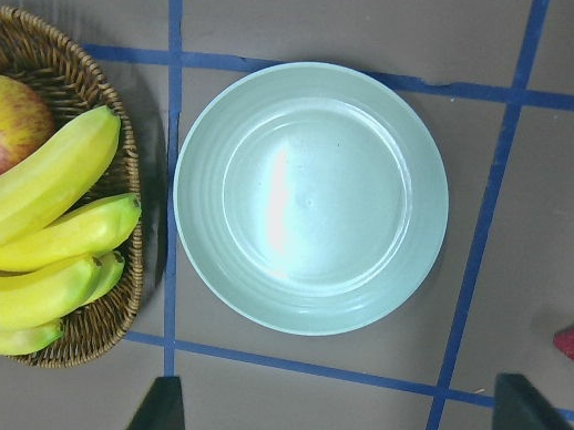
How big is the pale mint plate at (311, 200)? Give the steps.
Real size ~ 19.4 cm
Edge pixels: (174, 198), (447, 198)
Size in pixels = 447 - 174 = 273 px
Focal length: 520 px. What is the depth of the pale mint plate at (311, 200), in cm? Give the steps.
Distance = focal length * real size / size in pixels = 520 * 19.4 / 273 = 37.0 cm
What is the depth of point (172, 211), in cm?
41.1
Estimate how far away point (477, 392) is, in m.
0.43
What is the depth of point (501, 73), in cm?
34.1
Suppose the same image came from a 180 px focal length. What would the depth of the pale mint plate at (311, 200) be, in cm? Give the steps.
Distance = focal length * real size / size in pixels = 180 * 19.4 / 273 = 12.8 cm
